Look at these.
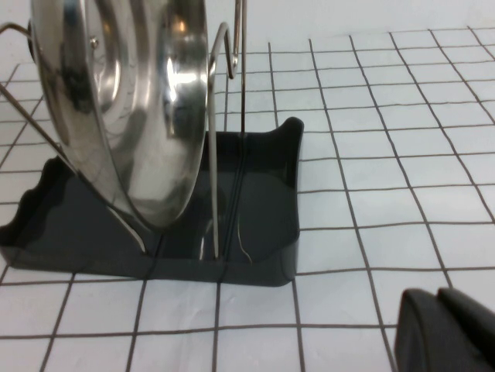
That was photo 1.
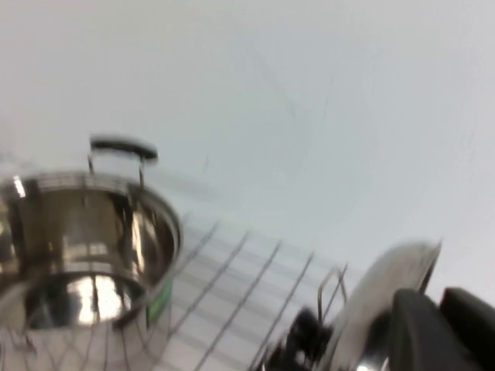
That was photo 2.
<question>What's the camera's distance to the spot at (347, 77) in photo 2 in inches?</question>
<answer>19.5 inches.</answer>
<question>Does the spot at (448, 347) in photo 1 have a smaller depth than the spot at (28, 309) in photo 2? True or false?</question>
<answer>True.</answer>
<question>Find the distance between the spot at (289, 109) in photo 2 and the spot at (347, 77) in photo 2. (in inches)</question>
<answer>3.1 inches.</answer>
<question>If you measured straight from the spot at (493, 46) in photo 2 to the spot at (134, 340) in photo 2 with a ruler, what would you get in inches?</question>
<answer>16.1 inches.</answer>
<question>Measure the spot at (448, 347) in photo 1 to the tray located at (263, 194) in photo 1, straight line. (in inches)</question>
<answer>12.6 inches.</answer>
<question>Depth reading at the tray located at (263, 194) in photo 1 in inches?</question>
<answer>16.0 inches.</answer>
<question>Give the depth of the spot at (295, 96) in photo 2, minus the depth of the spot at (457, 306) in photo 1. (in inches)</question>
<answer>16.9 inches.</answer>
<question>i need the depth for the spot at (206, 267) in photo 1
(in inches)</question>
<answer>13.2 inches.</answer>
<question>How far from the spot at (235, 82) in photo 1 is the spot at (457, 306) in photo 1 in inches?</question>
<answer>18.3 inches.</answer>
